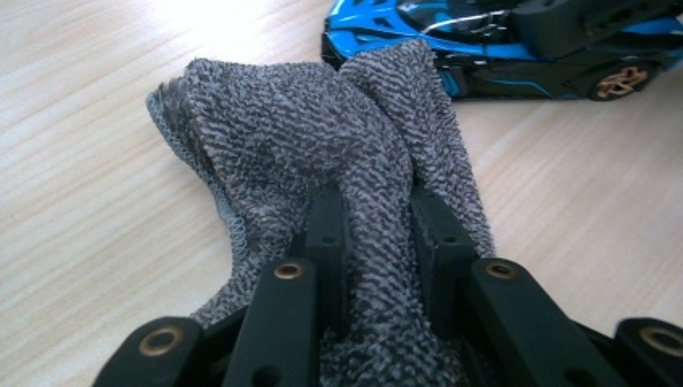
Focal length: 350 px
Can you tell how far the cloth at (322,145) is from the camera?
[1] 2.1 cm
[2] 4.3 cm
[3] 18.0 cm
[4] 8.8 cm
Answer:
4
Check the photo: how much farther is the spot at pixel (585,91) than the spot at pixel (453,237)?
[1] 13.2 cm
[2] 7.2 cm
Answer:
2
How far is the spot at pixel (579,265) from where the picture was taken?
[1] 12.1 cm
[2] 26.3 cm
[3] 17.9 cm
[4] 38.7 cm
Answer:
1
